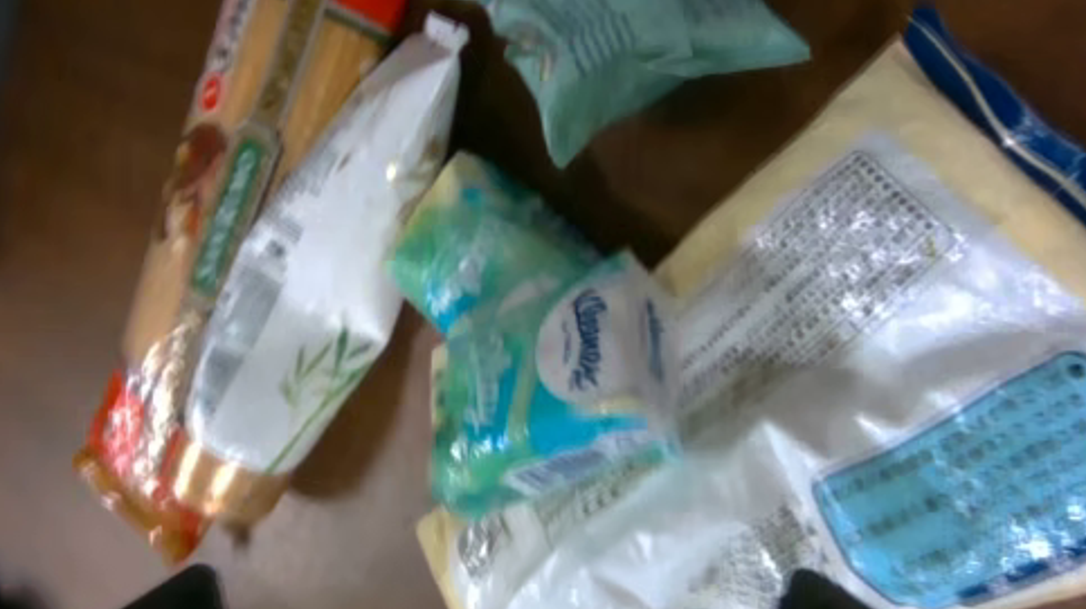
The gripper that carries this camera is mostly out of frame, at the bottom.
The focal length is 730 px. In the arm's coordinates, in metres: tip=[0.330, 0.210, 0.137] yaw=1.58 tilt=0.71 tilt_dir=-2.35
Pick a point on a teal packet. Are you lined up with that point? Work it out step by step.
Teal packet: at (556, 376)
Going straight down, the gripper lands at: (702, 504)
Error right in the picture: about -0.031 m
Error up in the picture: about 0.030 m
Picture right, in the arm's axes = (cos(yaw), sin(yaw)) = (cos(1.58), sin(1.58)) = (-0.009, 1.000)
Picture up, in the arm's axes = (-sin(yaw), cos(yaw)) = (-1.000, -0.009)
Move = error right * picture right + error up * picture up = -0.031 * (-0.009, 1.000) + 0.030 * (-1.000, -0.009) = (-0.030, -0.031) m
New position = tip + move = (0.330, 0.210) + (-0.030, -0.031) = (0.300, 0.179) m
Distance to move = sqrt((-0.030)^2 + (-0.031)^2) = 0.043 m
Lined up (within 0.02 m)? 0.043 >= 0.02, so no
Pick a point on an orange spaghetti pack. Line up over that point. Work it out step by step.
Orange spaghetti pack: at (311, 12)
Going straight down, the gripper lands at: (702, 504)
Error right in the picture: about -0.151 m
Error up in the picture: about 0.169 m
Picture right, in the arm's axes = (cos(yaw), sin(yaw)) = (cos(1.58), sin(1.58)) = (-0.009, 1.000)
Picture up, in the arm's axes = (-sin(yaw), cos(yaw)) = (-1.000, -0.009)
Move = error right * picture right + error up * picture up = -0.151 * (-0.009, 1.000) + 0.169 * (-1.000, -0.009) = (-0.168, -0.153) m
New position = tip + move = (0.330, 0.210) + (-0.168, -0.153) = (0.162, 0.057) m
Distance to move = sqrt((-0.168)^2 + (-0.153)^2) = 0.227 m
Already lined up (within 0.02 m)? 0.227 >= 0.02, so no
